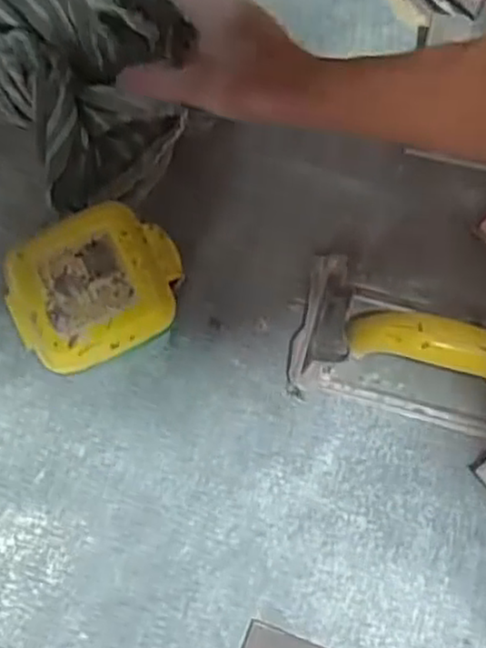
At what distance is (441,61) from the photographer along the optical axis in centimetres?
43.6

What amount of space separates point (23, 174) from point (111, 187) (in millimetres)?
89

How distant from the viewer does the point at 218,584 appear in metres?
0.490

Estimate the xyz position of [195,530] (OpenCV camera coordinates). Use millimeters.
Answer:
(-34, 147, 502)

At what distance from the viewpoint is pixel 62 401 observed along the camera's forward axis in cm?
52.6

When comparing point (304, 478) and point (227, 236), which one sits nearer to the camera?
point (304, 478)

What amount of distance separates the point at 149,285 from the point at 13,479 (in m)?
0.179

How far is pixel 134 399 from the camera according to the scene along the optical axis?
0.531 metres

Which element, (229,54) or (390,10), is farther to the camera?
(390,10)

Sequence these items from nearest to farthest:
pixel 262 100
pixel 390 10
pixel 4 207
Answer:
pixel 262 100
pixel 4 207
pixel 390 10

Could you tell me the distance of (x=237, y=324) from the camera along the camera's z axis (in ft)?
1.817

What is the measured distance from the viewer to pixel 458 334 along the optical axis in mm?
491

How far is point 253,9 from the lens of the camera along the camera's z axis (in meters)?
0.504

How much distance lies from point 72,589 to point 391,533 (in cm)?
22.7

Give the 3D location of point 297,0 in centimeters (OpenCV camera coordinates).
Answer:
(4.8, -28.3, 65.6)

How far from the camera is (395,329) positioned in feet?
1.627

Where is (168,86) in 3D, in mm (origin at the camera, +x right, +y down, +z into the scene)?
(-52, -164, 513)

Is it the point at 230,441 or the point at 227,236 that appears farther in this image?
the point at 227,236

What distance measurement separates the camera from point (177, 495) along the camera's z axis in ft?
1.672

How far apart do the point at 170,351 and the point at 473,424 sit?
233 mm

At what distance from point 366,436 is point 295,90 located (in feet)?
0.807

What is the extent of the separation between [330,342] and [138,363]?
14.4 cm

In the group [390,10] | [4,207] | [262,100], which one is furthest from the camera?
[390,10]
